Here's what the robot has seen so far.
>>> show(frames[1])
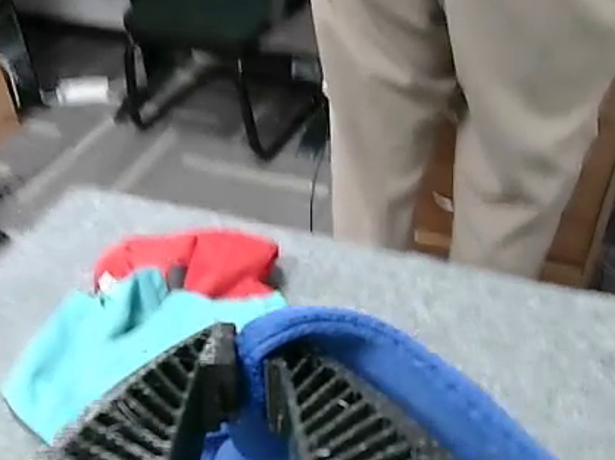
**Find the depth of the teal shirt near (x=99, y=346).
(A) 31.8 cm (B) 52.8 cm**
B

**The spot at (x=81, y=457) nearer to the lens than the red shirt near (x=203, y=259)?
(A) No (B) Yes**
B

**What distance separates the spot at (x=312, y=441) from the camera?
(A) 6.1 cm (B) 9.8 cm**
B

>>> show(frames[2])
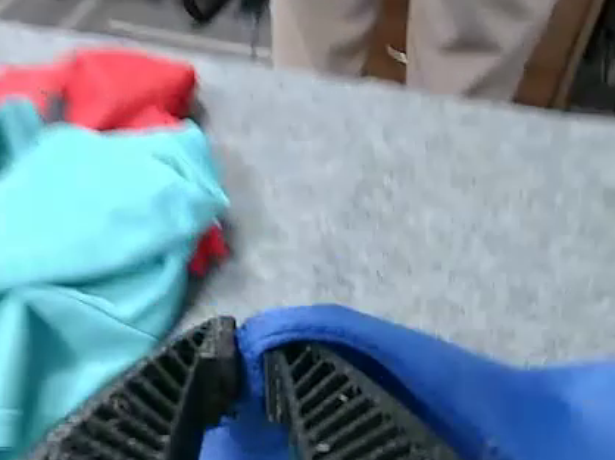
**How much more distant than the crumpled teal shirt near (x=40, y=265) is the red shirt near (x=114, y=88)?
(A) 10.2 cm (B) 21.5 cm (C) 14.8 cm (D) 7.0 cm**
D

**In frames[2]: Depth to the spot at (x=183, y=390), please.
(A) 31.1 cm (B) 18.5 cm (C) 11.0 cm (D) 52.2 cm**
C

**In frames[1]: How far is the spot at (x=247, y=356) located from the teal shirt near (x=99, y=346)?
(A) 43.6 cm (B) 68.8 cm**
A

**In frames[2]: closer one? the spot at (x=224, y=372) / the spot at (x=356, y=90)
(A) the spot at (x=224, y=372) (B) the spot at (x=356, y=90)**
A

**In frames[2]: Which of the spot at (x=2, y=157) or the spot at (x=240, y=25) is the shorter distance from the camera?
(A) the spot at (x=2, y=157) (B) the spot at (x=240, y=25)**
A

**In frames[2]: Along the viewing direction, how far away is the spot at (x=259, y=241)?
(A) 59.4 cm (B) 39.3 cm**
B

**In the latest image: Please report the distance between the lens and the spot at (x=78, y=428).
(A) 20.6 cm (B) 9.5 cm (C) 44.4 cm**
B

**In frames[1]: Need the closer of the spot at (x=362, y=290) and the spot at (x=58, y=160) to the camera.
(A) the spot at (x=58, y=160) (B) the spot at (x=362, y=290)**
B

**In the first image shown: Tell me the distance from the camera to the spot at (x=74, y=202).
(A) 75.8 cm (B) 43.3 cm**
A

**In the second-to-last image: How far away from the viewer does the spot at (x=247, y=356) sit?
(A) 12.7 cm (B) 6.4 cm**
A

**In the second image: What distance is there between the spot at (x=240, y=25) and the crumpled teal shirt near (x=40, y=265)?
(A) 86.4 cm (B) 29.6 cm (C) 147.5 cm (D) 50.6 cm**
C

